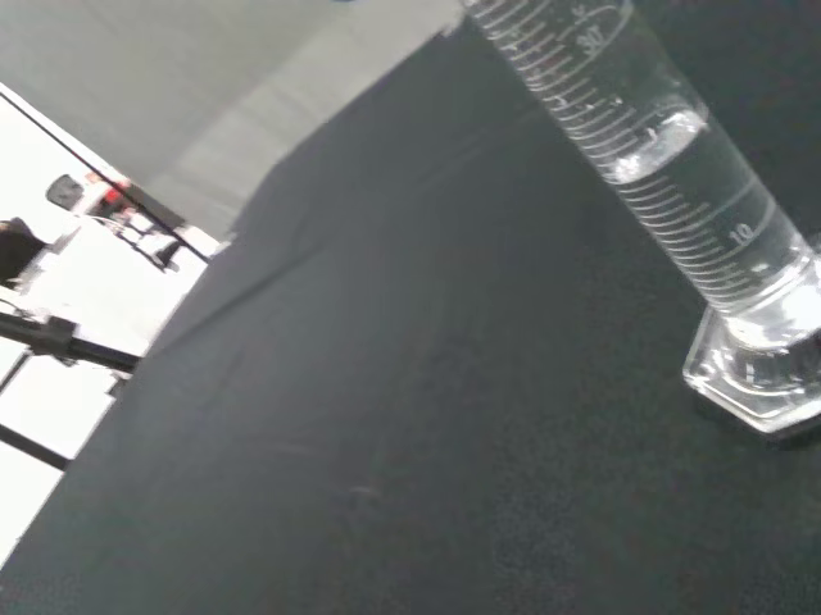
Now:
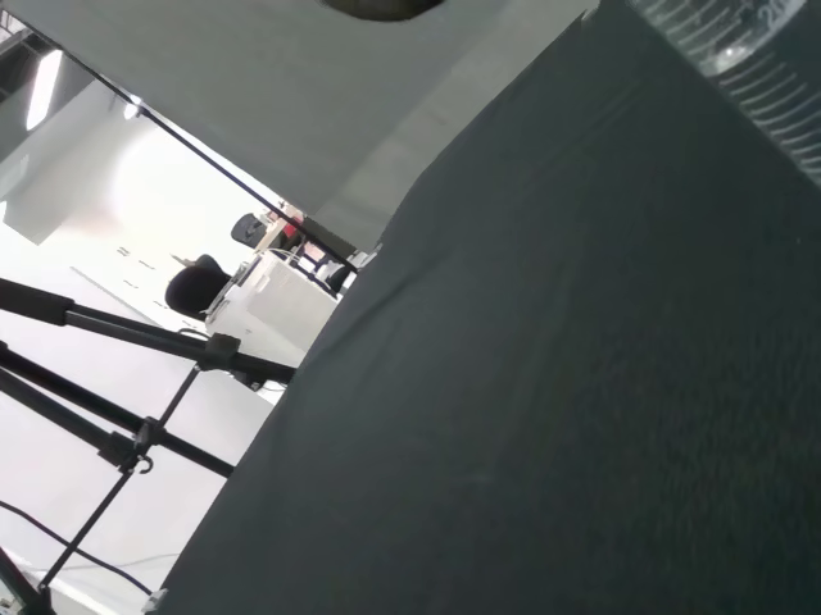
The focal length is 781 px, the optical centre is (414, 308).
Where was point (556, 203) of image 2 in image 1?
[424, 224]
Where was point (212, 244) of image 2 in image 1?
[21, 203]
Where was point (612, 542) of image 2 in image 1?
[491, 558]
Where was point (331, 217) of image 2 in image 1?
[165, 189]
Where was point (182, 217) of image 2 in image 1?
out of view
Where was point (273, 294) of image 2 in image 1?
[98, 266]
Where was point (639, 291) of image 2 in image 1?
[509, 326]
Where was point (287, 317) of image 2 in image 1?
[112, 290]
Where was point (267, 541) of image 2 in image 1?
[122, 543]
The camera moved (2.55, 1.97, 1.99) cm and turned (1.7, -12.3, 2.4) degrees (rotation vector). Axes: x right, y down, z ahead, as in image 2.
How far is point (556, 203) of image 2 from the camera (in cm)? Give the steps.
Same point in image 1: (424, 224)
Lens distortion: small
With the camera's turn undone = (424, 224) rotated by (-1.7, 12.3, -2.4) degrees = (591, 242)
Disparity in y = 242 - 203 = 39 px
Pixels from centre = 242 - 308 = -66 px
Depth = (focal length * move down - pixels from centre * move ahead) / disparity = (781 * 1.97 - (-66) * 1.99) / 39 = (1538.57 - (-131.34)) / 39 = 1669.91 / 39 = 42.8 cm
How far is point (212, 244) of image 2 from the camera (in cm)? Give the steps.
Same point in image 1: (21, 203)
Lens distortion: small
With the camera's turn undone = (21, 203) rotated by (-1.7, 12.3, -2.4) degrees = (211, 246)
Disparity in y = 246 - 244 = 2 px, too small to triangulate
Depth by eye: about 789.6 cm
